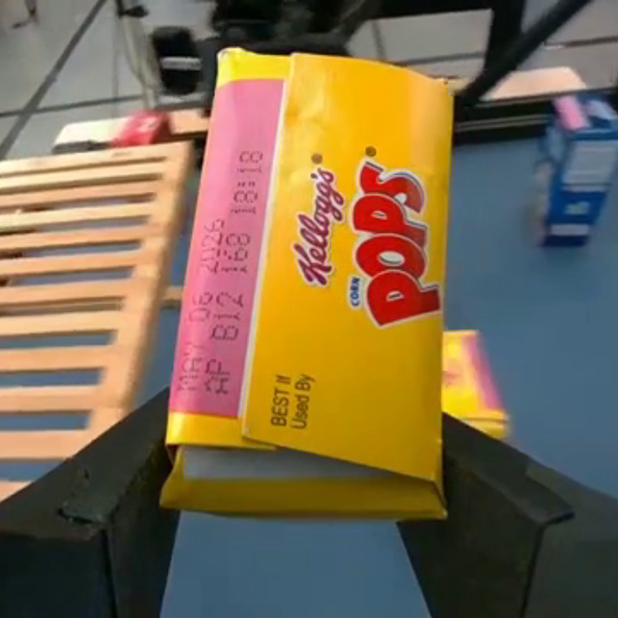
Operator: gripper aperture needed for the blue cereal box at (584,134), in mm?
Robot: 63mm
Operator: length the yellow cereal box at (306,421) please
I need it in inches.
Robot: 2.6in
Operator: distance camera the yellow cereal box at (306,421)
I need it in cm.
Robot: 7.0cm
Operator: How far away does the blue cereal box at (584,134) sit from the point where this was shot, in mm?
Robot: 453mm
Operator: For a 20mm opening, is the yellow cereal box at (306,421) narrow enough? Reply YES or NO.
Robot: NO
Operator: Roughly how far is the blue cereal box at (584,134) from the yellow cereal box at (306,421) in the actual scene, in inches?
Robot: 19.7in
